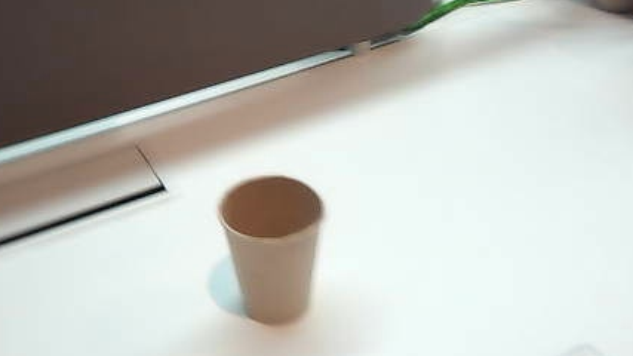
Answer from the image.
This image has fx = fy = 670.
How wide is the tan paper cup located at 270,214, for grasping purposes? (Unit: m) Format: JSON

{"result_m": 0.058}

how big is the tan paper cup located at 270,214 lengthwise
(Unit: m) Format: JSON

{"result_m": 0.108}

